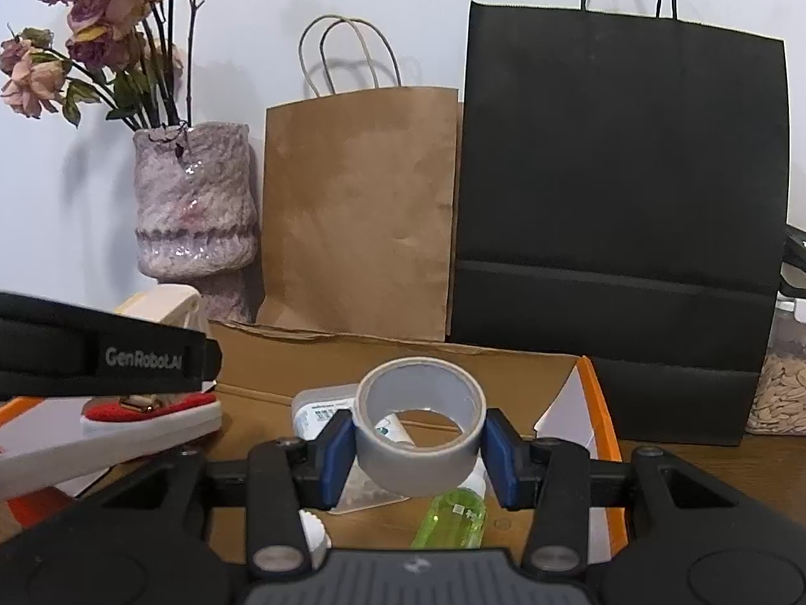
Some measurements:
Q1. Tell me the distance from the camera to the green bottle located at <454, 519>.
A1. Maybe 8.5 in.

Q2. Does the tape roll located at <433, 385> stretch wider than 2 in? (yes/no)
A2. No.

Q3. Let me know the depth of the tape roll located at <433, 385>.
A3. 6.0 in or so.

